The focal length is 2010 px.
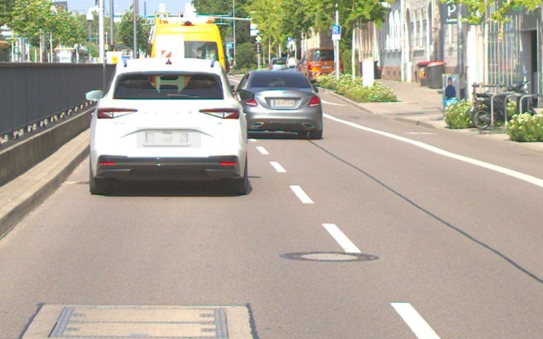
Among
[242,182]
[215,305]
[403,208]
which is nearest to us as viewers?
[215,305]

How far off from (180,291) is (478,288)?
79.5 inches

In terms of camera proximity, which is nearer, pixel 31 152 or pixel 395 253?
pixel 395 253

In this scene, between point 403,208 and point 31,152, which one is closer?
point 403,208

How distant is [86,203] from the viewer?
827 inches

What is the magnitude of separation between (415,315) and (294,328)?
0.97 m

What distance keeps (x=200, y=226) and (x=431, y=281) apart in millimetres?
4488

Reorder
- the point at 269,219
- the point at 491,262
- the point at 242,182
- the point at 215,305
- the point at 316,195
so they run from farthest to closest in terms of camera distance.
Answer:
the point at 242,182 → the point at 316,195 → the point at 269,219 → the point at 491,262 → the point at 215,305

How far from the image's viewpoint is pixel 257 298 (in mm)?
12704

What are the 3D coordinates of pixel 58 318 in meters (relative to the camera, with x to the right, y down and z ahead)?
(-1.23, 0.86, 11.60)

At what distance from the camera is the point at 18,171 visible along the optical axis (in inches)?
875

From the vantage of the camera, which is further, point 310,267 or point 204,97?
point 204,97

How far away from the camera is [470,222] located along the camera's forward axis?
19.2 m

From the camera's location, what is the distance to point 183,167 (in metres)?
22.1

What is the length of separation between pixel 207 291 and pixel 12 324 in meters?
1.98

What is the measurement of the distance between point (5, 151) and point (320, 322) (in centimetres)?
1017

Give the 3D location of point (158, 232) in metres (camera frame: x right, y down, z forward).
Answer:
(-0.99, 0.55, 17.64)

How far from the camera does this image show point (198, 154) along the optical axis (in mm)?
21931

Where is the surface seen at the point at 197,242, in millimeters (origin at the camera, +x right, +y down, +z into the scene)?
(-617, 598, 16698)

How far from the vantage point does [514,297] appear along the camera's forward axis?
1317 centimetres

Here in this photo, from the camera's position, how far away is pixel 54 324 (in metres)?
11.5

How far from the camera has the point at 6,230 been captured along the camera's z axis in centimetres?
1669

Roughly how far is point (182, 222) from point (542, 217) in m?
3.76
